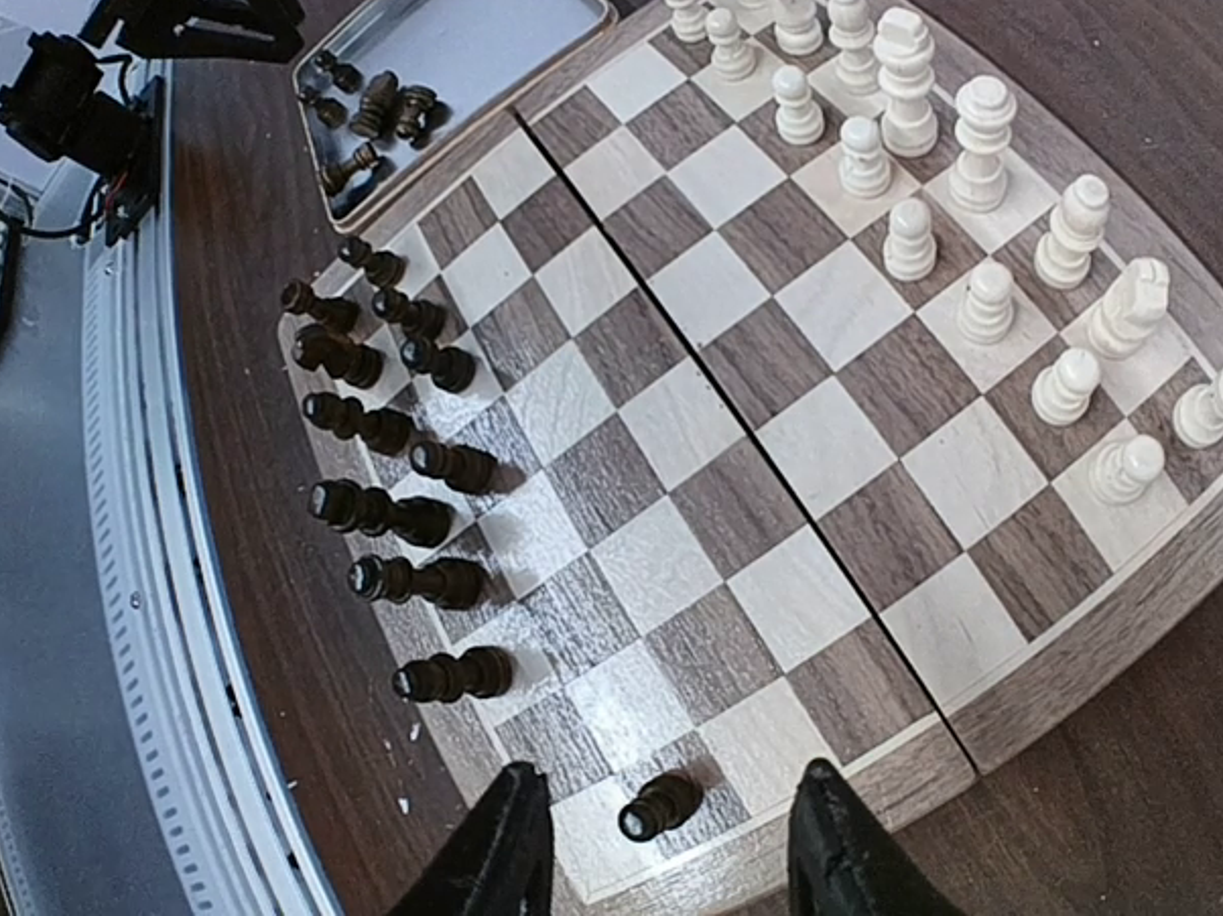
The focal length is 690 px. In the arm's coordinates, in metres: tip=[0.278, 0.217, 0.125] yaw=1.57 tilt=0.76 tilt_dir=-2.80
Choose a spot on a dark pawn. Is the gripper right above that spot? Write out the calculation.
Dark pawn: pixel (671, 799)
Going straight down, the gripper lands at: (771, 715)
Offset right in the picture ≈ -0.026 m
Offset up in the picture ≈ -0.023 m
Picture right, in the arm's axes = (cos(yaw), sin(yaw)) = (cos(1.57), sin(1.57)) = (0.001, 1.000)
Picture up, in the arm's axes = (-sin(yaw), cos(yaw)) = (-1.000, 0.001)
Move = offset right · picture right + offset up · picture up = -0.026 · (0.001, 1.000) + (-0.023) · (-1.000, 0.001) = (0.023, -0.026) m
New position = tip + move = (0.278, 0.217) + (0.023, -0.026) = (0.301, 0.191) m
Length of the move = √(0.023² + (-0.026)²) = 0.035 m
Lined up (within 0.02 m)? 0.035 ≥ 0.02, so no
